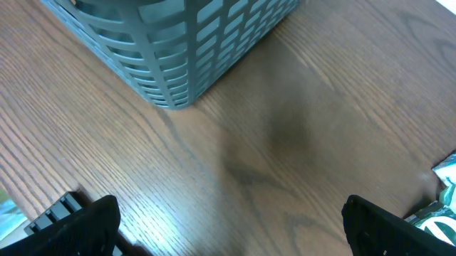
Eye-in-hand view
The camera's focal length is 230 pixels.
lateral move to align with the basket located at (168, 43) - 41 mm left
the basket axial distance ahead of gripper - 96 mm
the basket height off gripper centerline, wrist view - 55 mm up
